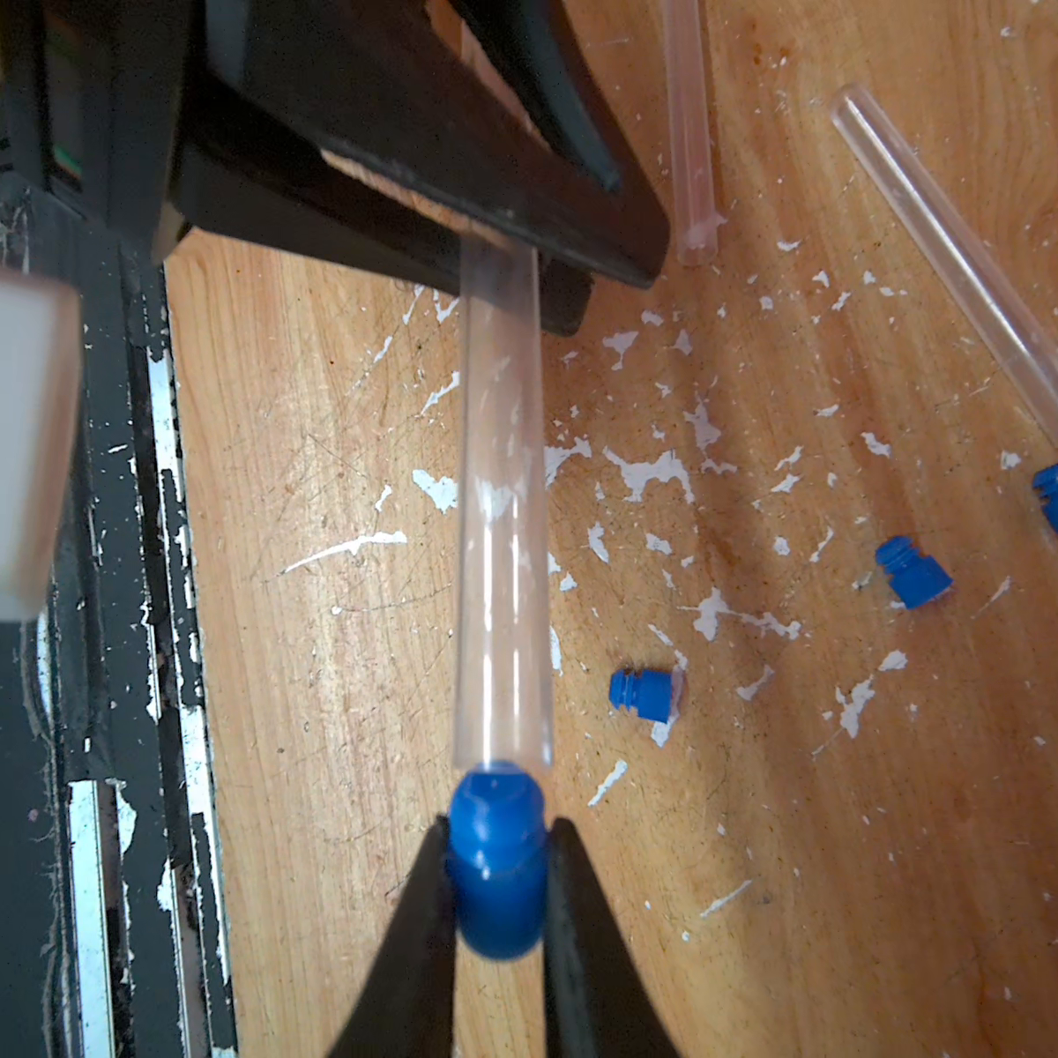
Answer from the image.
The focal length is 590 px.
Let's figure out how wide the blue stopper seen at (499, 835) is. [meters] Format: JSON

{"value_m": 0.014}

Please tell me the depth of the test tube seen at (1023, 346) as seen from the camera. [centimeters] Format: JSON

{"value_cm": 21.4}

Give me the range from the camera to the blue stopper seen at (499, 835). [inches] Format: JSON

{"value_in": 3.2}

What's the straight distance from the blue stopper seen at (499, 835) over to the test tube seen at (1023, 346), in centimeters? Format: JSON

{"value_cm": 25.1}

